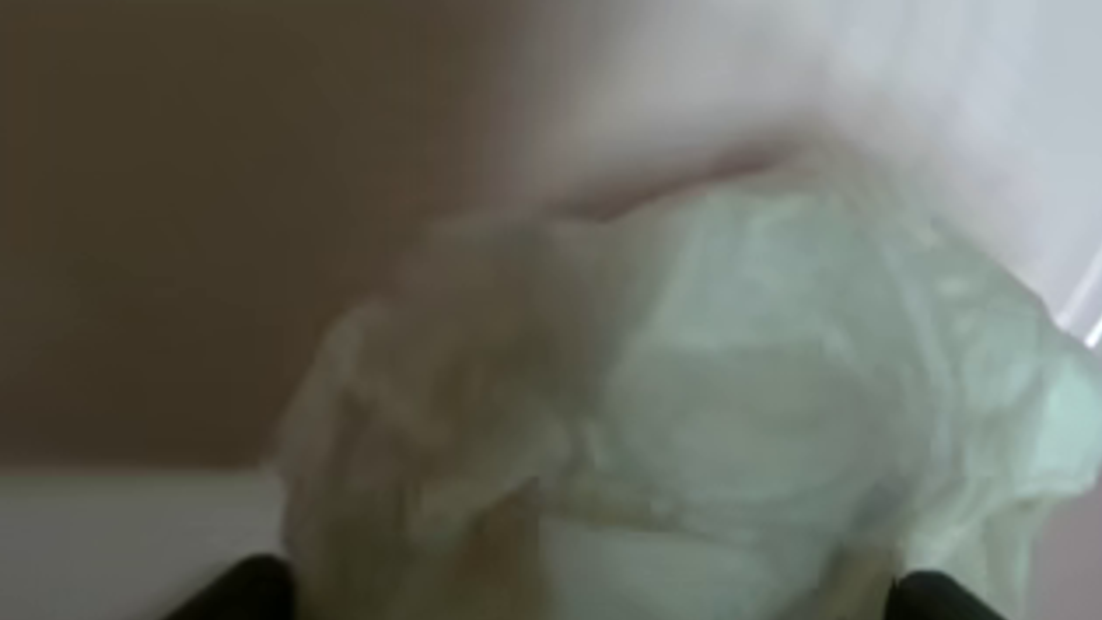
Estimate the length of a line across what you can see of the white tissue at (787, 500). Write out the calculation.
Real size: about 6.7 cm
Endpoints: (292, 500), (1058, 500)
Size in the image = 1058 - 292 = 766 px
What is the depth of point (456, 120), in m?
0.105
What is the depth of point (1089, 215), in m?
0.114
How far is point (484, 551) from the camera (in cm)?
8.2
